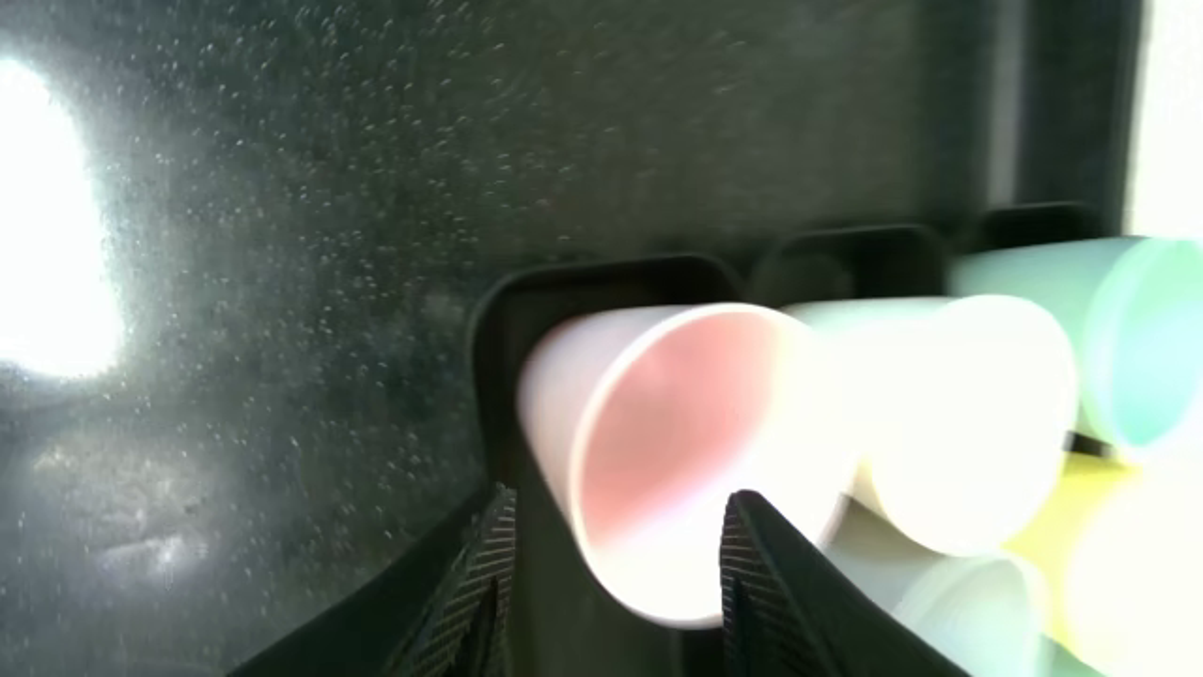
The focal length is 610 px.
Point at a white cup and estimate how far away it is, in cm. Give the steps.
Location: (953, 363)
Endpoints: (929, 297), (939, 549)
Span in pixels = sqrt((939 - 929)^2 + (549 - 297)^2) = 252 px
Actual span: about 7.4 cm
Depth = focal length * actual span / span in pixels = 610 * 7.4 / 252 = 17.9 cm
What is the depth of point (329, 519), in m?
0.193
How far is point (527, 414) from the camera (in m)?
0.189
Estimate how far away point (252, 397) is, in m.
0.181
